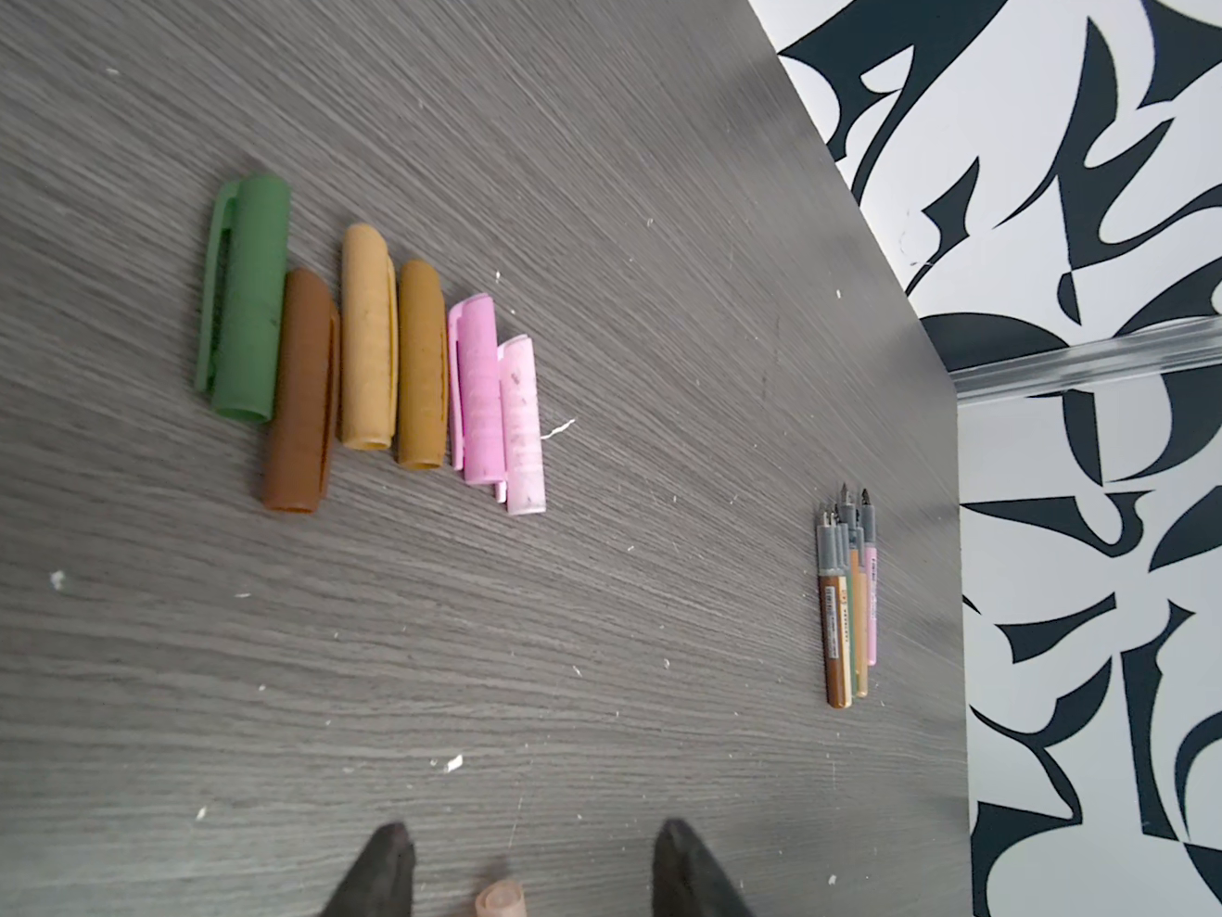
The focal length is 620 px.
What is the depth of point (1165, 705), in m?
0.62
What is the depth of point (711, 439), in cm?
32.7
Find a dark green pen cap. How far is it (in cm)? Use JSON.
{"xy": [249, 222], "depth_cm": 15.3}
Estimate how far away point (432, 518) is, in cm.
19.6
